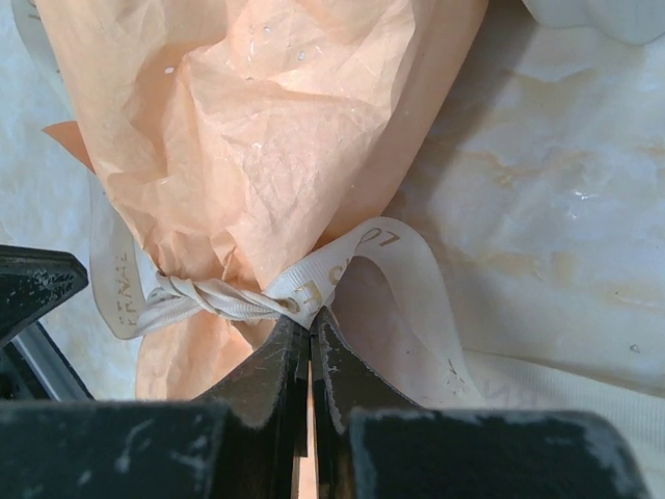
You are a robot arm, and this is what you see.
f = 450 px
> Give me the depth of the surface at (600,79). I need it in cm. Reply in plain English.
The z-distance from the camera to the surface at (600,79) is 13.3 centimeters.
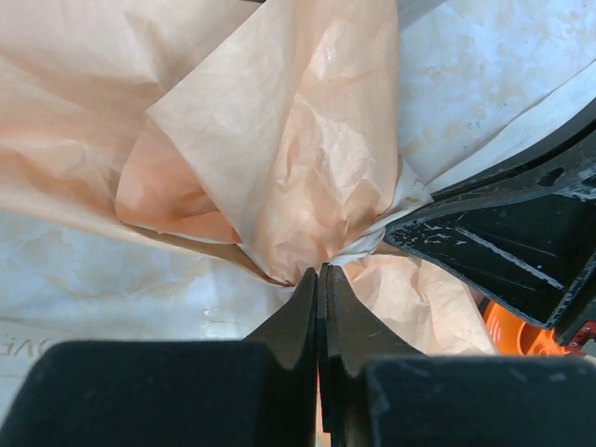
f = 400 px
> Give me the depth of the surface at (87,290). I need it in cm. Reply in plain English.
The z-distance from the camera to the surface at (87,290) is 21.1 centimeters.
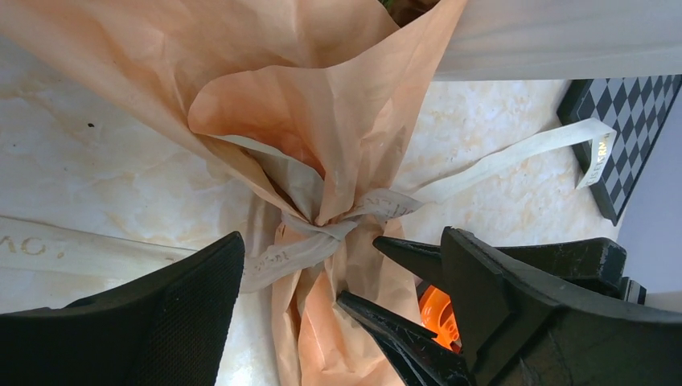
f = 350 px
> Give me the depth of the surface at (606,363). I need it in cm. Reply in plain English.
The z-distance from the camera to the surface at (606,363) is 5.8 centimeters.
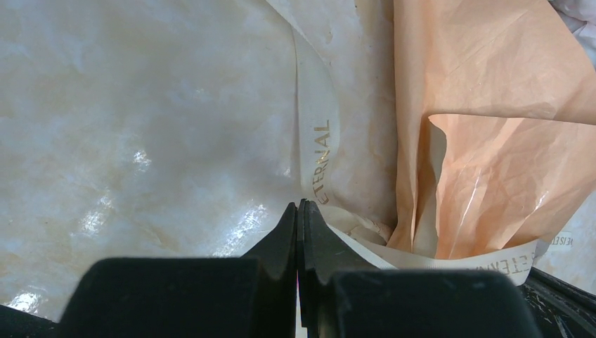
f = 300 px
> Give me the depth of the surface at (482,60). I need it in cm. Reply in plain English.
The z-distance from the camera to the surface at (482,60) is 18.3 centimeters.
